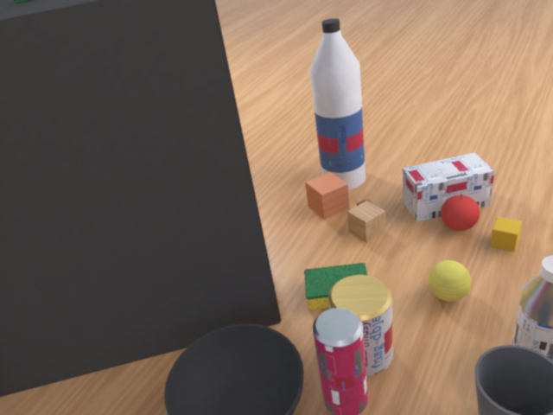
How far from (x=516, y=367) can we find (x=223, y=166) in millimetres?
380

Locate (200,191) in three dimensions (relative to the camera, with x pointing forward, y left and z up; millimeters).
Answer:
(566, 88, 18)

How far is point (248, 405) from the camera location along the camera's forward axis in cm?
60.3

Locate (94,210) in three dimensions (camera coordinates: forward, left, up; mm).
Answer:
(552, 204, -3)

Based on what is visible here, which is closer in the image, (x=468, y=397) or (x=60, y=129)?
(x=60, y=129)

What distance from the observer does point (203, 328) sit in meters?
0.684

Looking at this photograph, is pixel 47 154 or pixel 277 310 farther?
pixel 277 310

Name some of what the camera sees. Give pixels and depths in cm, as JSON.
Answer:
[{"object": "ball", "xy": [449, 281], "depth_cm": 66.2}, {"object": "bottle", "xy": [338, 106], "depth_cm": 86.7}, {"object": "block", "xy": [327, 195], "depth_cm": 87.1}]

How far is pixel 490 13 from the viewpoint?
5.734 ft

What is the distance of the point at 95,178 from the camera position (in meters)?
0.532

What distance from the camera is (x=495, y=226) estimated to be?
0.756 metres

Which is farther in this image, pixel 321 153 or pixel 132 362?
pixel 321 153

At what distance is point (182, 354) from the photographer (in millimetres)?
611

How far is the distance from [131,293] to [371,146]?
0.657m

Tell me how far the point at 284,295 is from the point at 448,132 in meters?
0.582

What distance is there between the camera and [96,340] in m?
0.655

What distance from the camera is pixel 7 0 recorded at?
52.6 centimetres

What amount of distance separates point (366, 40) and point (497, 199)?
101.3cm
